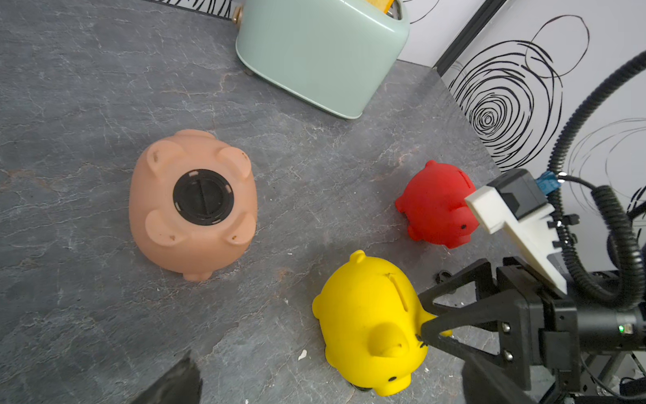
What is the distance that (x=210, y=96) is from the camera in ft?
1.29

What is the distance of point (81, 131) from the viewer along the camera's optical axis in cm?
29.7

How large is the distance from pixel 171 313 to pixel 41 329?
3.42 inches

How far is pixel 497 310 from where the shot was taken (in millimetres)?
196

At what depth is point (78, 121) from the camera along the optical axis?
0.30m

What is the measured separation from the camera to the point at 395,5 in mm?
406

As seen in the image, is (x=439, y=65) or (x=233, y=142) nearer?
(x=233, y=142)

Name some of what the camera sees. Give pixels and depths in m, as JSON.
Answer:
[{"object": "red piggy bank", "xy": [433, 202], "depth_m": 0.377}, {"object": "pink piggy bank", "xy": [193, 202], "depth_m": 0.214}]

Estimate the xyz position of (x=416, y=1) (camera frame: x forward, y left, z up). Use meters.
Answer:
(0.642, -0.218, 0.432)

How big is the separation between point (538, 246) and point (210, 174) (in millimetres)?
267

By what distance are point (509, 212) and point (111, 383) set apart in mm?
334

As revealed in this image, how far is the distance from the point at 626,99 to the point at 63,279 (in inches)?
35.52

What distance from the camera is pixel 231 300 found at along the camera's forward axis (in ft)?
0.91

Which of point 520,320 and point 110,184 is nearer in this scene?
point 520,320

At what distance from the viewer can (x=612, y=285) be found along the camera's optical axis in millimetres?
197

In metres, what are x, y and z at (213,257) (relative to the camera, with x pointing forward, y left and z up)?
(0.221, 0.088, -0.042)

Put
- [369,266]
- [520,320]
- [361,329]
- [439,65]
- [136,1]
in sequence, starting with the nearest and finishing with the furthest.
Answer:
1. [520,320]
2. [361,329]
3. [369,266]
4. [136,1]
5. [439,65]

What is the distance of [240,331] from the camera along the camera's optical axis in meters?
0.27
